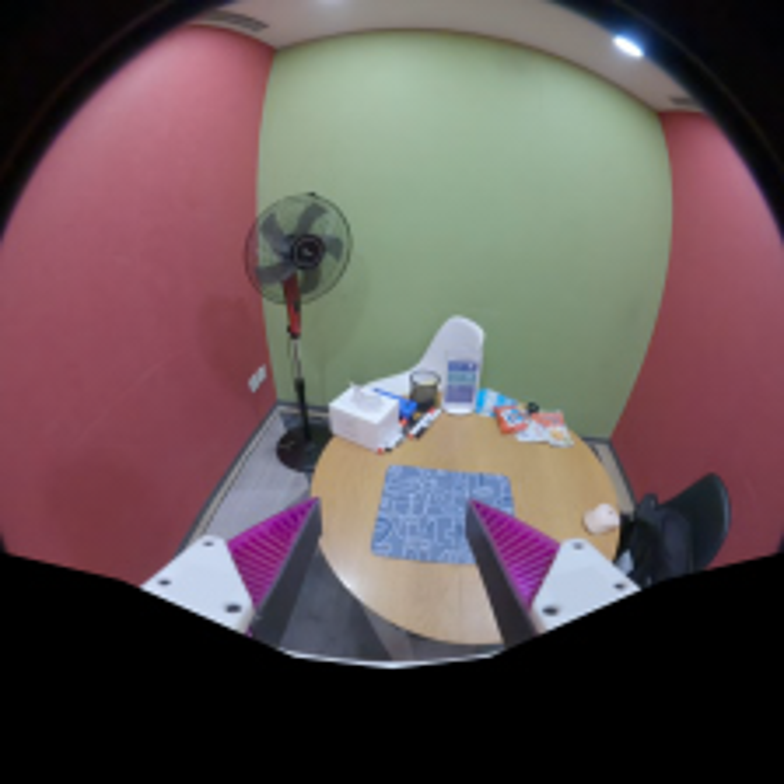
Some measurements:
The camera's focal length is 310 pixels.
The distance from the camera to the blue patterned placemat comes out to 0.61 m.
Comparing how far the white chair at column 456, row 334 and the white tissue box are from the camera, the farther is the white chair.
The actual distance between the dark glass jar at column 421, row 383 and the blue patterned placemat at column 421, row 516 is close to 0.40 m.
